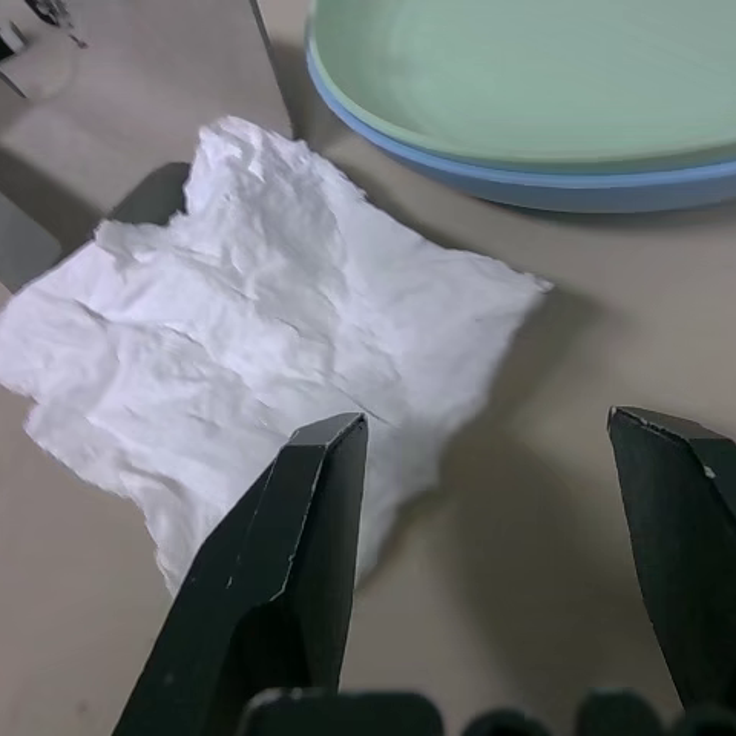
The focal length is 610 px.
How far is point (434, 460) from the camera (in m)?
0.12
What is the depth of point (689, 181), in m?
0.11
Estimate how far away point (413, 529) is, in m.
0.12
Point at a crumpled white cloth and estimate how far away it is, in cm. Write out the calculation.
Location: (258, 353)
Edge pixels: (141, 511), (347, 179)
Apparent span = √((347 − 141)² + (511 − 179)²) = 391 px
True span ≈ 9.5 cm
Depth = focal length × true span / apparent span = 610 × 9.5 / 391 = 14.8 cm
